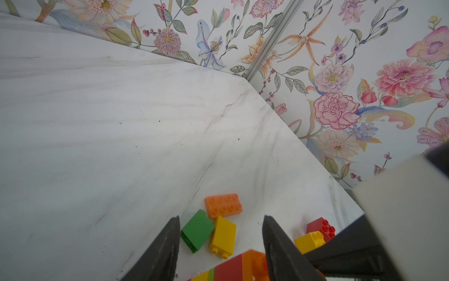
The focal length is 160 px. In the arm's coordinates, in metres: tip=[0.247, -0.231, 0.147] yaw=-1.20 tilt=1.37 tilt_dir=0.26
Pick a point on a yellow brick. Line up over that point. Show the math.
Yellow brick: pixel (222, 241)
Where the gripper would land: (160, 276)
Gap right in the picture ≈ 0.067 m
Gap up in the picture ≈ 0.038 m
Picture right, in the arm's axes = (cos(yaw), sin(yaw)) = (cos(-1.20), sin(-1.20)) = (0.362, -0.932)
Picture up, in the arm's axes = (-sin(yaw), cos(yaw)) = (0.932, 0.362)
Move = gap right × picture right + gap up × picture up = 0.067 × (0.362, -0.932) + 0.038 × (0.932, 0.362) = (0.060, -0.049) m
New position = tip + move = (0.247, -0.231) + (0.060, -0.049) = (0.307, -0.280) m
Distance to move = √(0.060² + (-0.049)²) = 0.077 m
Lined up before moving (within 0.02 m)? 0.077 ≥ 0.02, so no
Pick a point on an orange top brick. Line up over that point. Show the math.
Orange top brick: pixel (222, 205)
Where the gripper would land: (160, 276)
Gap right in the picture ≈ 0.070 m
Gap up in the picture ≈ 0.090 m
Picture right, in the arm's axes = (cos(yaw), sin(yaw)) = (cos(-1.20), sin(-1.20)) = (0.362, -0.932)
Picture up, in the arm's axes = (-sin(yaw), cos(yaw)) = (0.932, 0.362)
Move = gap right × picture right + gap up × picture up = 0.070 × (0.362, -0.932) + 0.090 × (0.932, 0.362) = (0.109, -0.033) m
New position = tip + move = (0.247, -0.231) + (0.109, -0.033) = (0.356, -0.264) m
Distance to move = √(0.109² + (-0.033)²) = 0.114 m
Lined up before moving (within 0.02 m)? 0.114 ≥ 0.02, so no
